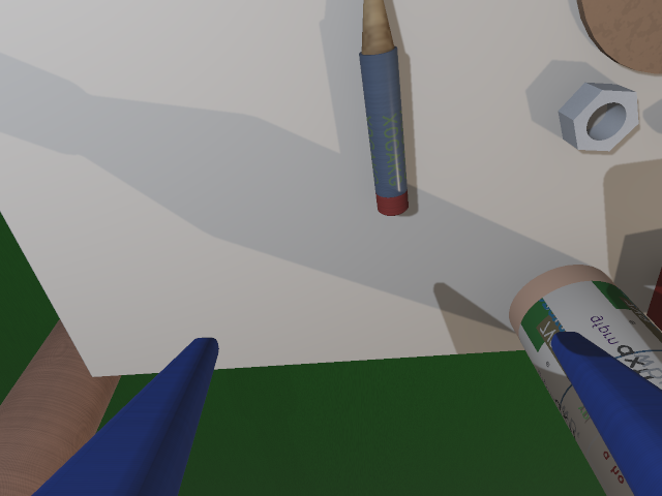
The scene depth at the nut located at <608, 125> is 18.8 cm.
Between pixel <145, 85> and pixel <271, 362>, the one that lies farther from the camera is pixel <271, 362>.
The marker located at <384, 110> and the nut located at <608, 125> are 10.5 cm apart.
The z-distance from the camera to the marker located at <384, 110> is 17.1 cm.
Measured from the camera, pixel <506, 96> is 18.5 cm away.
The camera sees pixel <64, 31> at a depth of 16.3 cm.
Pixel <445, 200> lies at roughly 21.4 cm from the camera.
The real-world distance between pixel <145, 85> and pixel <506, 96> is approximately 15.5 cm.
